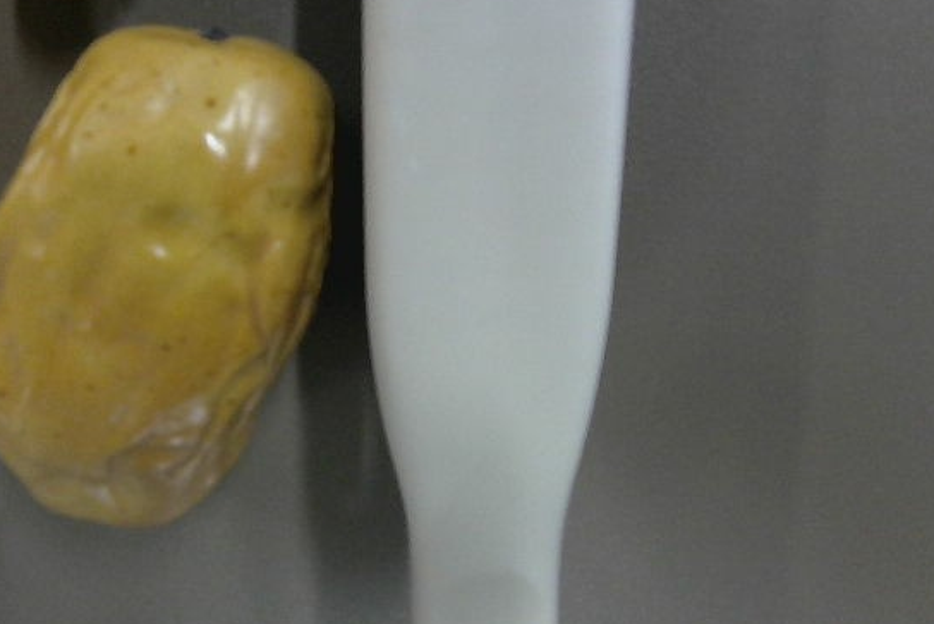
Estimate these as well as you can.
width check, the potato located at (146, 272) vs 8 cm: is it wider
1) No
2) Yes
1)
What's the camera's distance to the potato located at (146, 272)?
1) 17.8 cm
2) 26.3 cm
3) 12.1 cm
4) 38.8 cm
3)
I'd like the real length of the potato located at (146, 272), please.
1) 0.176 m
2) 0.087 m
2)
